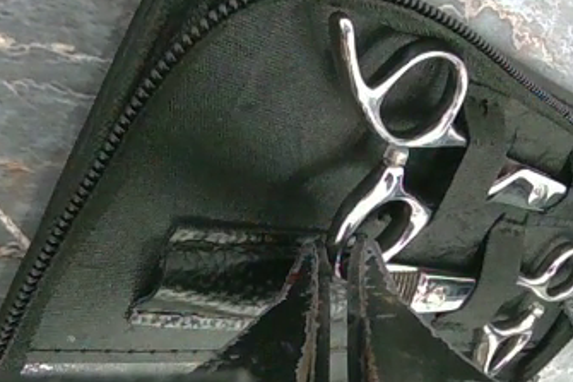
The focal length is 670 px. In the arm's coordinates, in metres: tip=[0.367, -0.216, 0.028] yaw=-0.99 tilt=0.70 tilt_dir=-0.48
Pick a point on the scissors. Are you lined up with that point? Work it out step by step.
Scissors: at (520, 185)
Going straight down, the gripper lands at: (338, 255)
Error right in the image ≈ 0.061 m
Error up in the image ≈ -0.005 m (measured in the arm's xy plane; from this camera angle, the point appears above the landing spot)
Image right, in the arm's axes = (cos(yaw), sin(yaw)) = (cos(-0.99), sin(-0.99)) = (0.549, -0.836)
Image up, in the arm's axes = (-sin(yaw), cos(yaw)) = (0.836, 0.549)
Move = error right · image right + error up · image up = 0.061 · (0.549, -0.836) + (-0.005) · (0.836, 0.549) = (0.029, -0.054) m
New position = tip + move = (0.367, -0.216) + (0.029, -0.054) = (0.396, -0.270) m
Length of the move = √(0.029² + (-0.054)²) = 0.061 m
Lined up (within 0.02 m)? 0.061 ≥ 0.02, so no
